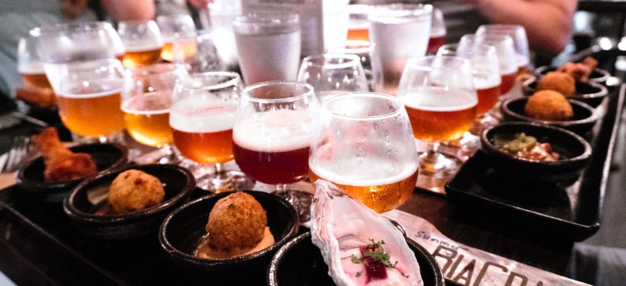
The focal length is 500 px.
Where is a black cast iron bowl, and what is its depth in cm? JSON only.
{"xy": [194, 225], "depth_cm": 36.3}
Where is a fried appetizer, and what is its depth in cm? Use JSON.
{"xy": [62, 158], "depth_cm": 45.0}
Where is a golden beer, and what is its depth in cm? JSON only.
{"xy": [376, 190], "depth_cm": 32.2}
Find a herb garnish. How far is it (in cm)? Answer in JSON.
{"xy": [374, 256], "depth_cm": 27.8}
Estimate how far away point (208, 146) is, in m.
0.422
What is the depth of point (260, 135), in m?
0.379
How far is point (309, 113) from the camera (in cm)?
38.2
